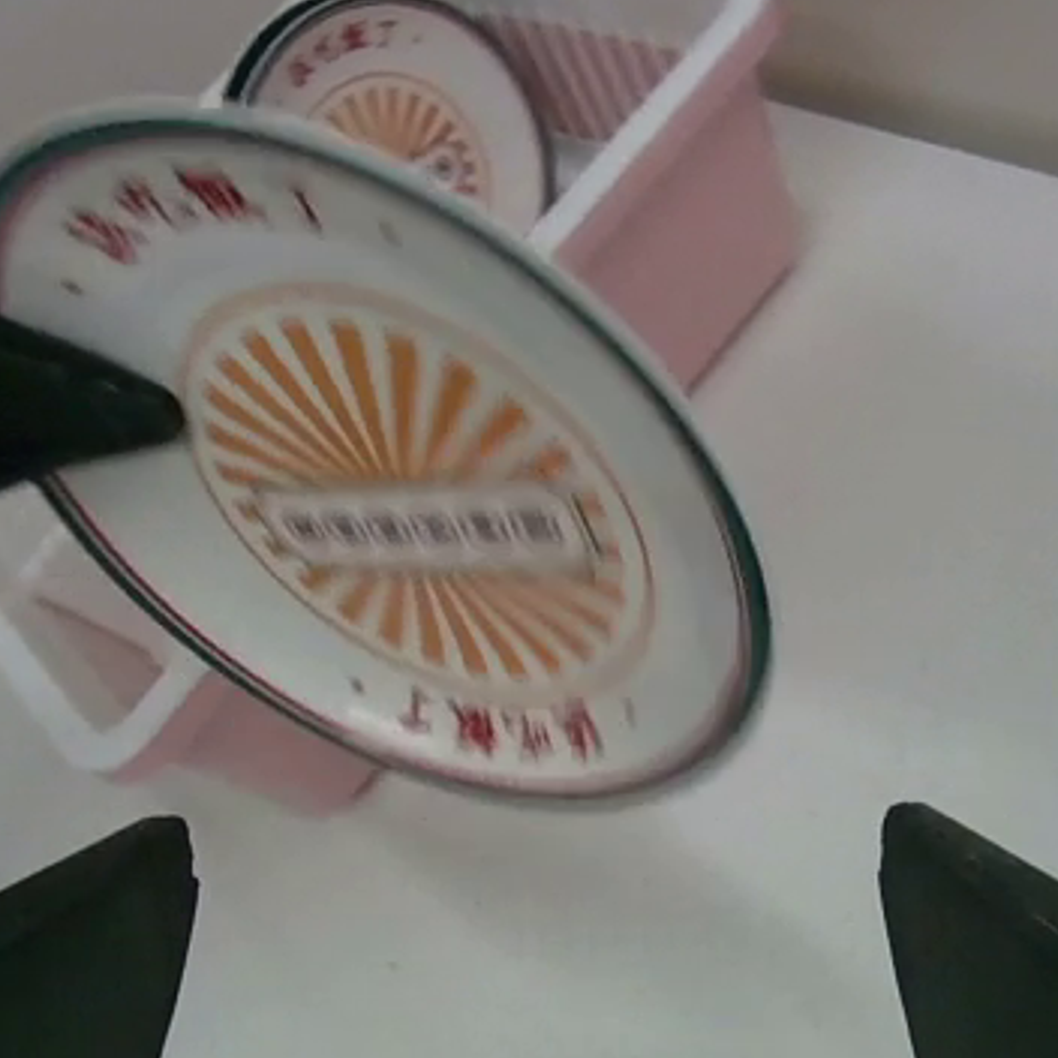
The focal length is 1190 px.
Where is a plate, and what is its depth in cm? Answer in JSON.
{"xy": [440, 524], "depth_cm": 25.6}
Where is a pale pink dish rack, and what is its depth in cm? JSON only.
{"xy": [674, 220], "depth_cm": 50.9}
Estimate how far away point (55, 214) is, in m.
0.22
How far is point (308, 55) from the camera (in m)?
0.56
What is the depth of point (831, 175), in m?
0.62
